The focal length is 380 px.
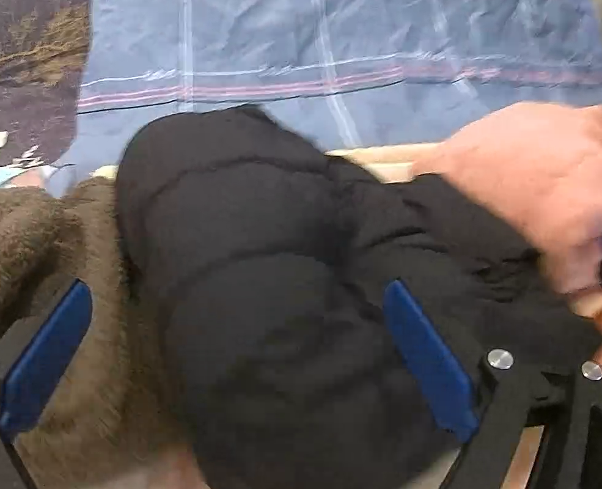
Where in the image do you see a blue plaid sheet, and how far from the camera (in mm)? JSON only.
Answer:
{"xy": [327, 32], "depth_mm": 746}

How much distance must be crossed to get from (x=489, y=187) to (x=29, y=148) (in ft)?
2.732

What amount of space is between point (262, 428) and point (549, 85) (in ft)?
3.625

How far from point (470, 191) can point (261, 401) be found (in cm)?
28.6

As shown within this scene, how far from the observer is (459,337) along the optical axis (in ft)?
0.295

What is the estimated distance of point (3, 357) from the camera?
0.065 meters

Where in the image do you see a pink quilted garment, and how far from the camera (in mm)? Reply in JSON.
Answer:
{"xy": [560, 165], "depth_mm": 274}

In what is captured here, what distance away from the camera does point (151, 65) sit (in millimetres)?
684

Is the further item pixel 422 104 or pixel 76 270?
pixel 422 104

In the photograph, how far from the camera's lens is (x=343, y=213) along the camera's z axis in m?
0.223

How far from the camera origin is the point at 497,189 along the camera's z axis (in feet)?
0.997

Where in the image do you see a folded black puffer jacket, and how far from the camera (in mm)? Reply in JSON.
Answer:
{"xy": [297, 294], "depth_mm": 146}

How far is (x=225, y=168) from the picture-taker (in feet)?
0.674

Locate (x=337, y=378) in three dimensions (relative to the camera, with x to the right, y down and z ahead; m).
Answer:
(0.014, 0.048, 0.129)

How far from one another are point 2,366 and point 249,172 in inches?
6.40

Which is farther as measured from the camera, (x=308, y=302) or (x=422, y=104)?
(x=422, y=104)

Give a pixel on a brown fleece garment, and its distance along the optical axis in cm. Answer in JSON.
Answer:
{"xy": [4, 258], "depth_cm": 17.2}

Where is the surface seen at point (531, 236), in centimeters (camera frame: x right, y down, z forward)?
(18.4, 0.3, 26.1)

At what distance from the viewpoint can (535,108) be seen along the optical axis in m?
0.356

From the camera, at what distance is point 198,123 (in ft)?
0.773
